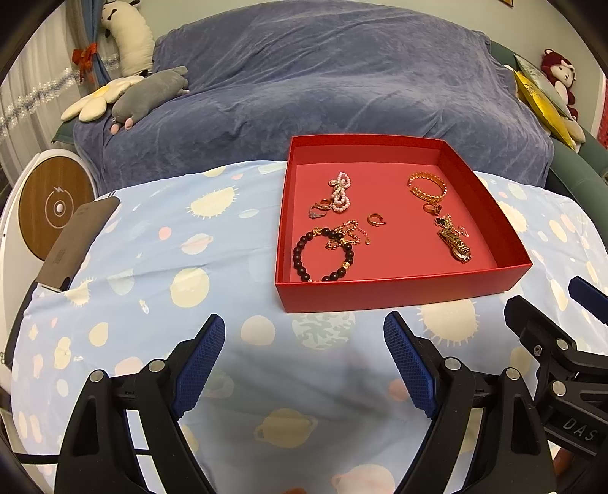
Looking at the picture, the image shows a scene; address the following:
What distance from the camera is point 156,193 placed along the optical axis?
328 millimetres

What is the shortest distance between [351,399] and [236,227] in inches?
8.35

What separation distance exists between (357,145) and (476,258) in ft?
0.728

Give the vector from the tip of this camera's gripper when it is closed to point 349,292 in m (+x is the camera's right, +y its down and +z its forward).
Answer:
(0.032, -0.008, 0.036)

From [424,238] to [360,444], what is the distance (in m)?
0.211

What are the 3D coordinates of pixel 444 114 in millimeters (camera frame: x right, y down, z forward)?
(476, -483, 599)

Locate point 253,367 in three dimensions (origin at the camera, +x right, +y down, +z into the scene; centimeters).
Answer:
(-4.1, 8.8, 16.7)

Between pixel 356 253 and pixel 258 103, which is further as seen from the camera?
pixel 258 103

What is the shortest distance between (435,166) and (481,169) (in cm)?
59.3

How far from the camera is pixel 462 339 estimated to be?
0.541ft

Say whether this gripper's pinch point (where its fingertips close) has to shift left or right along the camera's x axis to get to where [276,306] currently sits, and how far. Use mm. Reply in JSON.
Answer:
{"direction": "left", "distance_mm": 25}

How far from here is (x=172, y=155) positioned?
2.349ft

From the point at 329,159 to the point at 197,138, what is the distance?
1.981ft

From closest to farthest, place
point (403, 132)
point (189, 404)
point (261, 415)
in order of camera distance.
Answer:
point (189, 404) < point (261, 415) < point (403, 132)

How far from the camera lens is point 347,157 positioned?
0.325 meters

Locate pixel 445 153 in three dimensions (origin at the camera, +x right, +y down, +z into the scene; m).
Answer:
(0.215, -0.156, 0.289)

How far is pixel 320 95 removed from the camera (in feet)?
2.056

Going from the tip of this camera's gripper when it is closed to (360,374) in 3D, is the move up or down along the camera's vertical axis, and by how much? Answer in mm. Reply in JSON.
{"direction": "down", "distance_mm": 56}

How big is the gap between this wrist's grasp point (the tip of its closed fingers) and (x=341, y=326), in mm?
67

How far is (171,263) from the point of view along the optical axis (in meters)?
0.234

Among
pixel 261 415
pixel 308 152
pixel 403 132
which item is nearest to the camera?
pixel 261 415

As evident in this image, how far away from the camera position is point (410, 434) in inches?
4.87

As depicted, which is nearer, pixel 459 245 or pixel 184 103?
pixel 459 245

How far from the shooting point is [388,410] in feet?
0.456

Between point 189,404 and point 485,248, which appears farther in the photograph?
point 485,248

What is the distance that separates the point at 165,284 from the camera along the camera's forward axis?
0.217 m

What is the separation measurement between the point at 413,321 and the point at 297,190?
21.0cm
